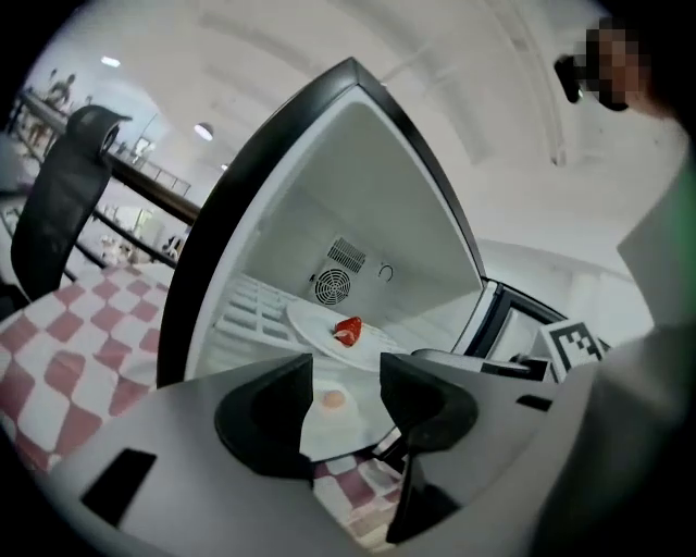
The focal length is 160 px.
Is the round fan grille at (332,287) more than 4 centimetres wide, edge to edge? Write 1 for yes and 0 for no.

1

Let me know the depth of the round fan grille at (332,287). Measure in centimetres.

33.7

